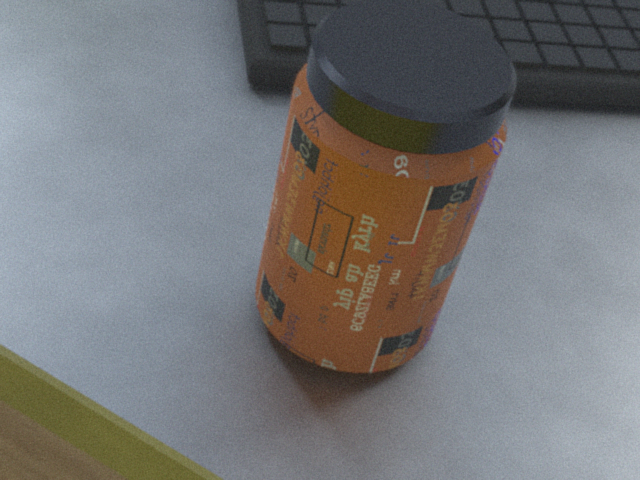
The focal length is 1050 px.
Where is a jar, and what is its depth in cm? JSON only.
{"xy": [380, 180], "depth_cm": 29.7}
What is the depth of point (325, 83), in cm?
29.4
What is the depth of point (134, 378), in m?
0.345
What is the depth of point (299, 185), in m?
0.317
